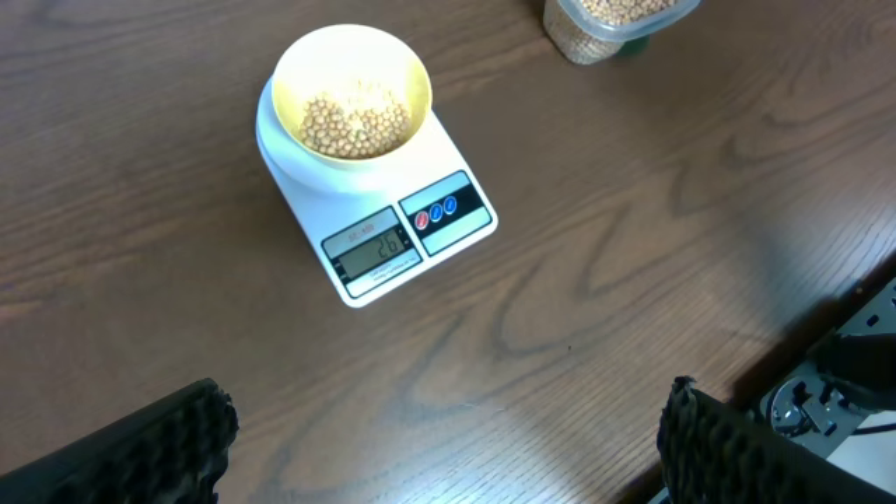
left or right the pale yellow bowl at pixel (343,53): left
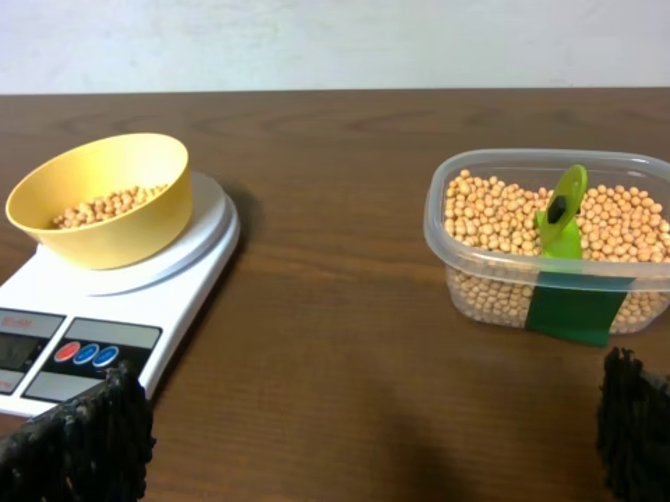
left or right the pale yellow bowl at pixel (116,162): left
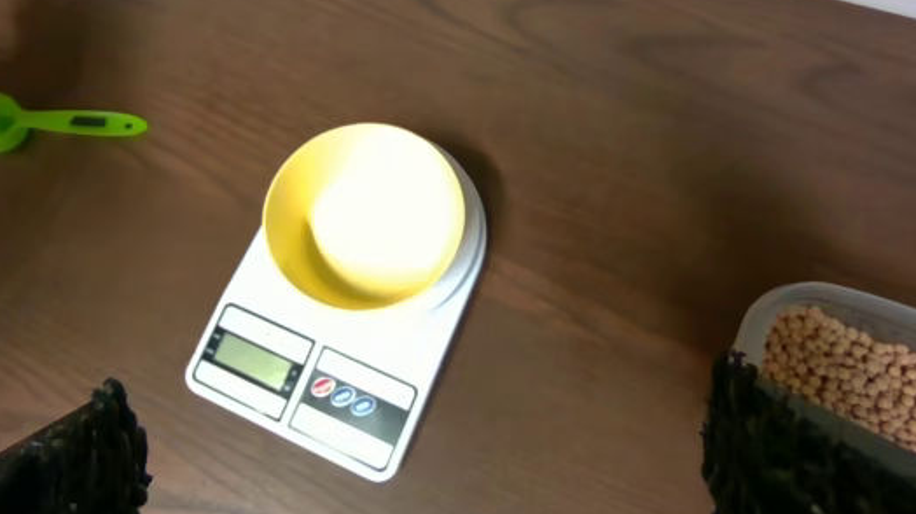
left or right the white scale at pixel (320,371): left
